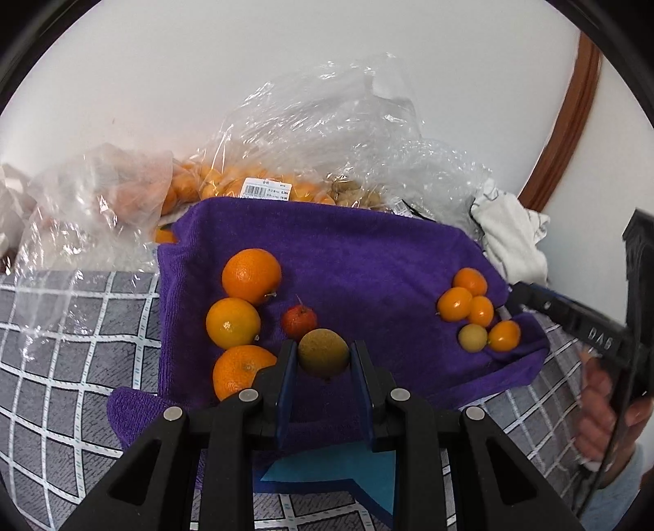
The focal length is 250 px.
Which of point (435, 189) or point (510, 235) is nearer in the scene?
point (510, 235)

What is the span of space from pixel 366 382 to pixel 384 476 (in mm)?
91

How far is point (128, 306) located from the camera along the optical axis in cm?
14.8

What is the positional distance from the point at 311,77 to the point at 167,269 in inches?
11.50

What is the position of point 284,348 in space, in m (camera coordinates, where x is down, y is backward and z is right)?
(0.029, -0.108, -0.018)

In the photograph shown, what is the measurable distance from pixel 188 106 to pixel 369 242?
30.1 cm

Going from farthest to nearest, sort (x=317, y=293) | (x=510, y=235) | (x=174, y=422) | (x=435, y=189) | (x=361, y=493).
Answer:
(x=435, y=189), (x=510, y=235), (x=317, y=293), (x=361, y=493), (x=174, y=422)

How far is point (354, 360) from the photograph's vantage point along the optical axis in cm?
10.4

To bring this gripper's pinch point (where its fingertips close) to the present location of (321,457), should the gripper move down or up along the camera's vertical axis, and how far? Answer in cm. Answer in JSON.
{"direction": "down", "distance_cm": 6.5}

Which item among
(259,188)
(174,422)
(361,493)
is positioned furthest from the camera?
(259,188)

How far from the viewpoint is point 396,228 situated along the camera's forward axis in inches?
11.17

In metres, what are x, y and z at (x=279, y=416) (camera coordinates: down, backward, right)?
(0.042, -0.071, -0.014)

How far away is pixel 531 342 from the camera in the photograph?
0.197m

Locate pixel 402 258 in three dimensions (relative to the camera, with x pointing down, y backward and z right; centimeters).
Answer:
(-2.9, -27.9, 9.0)

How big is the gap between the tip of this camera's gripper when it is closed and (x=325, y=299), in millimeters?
78

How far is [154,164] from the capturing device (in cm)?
21.5

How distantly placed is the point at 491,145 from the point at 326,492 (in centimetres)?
59.5

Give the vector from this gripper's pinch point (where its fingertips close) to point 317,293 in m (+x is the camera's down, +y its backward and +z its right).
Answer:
(-0.027, -0.077, -0.005)

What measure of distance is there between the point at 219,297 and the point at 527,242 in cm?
40.8

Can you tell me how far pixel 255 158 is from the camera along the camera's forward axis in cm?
27.6

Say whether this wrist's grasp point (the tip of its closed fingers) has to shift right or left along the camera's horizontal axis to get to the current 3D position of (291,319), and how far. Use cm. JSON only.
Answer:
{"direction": "left", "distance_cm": 2.1}

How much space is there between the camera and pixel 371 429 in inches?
2.67

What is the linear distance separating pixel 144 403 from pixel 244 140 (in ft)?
0.971

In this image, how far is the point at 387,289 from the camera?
234 millimetres

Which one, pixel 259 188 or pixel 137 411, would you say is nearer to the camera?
pixel 137 411

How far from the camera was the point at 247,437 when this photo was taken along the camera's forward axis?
62 millimetres

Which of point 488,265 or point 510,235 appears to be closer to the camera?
point 488,265
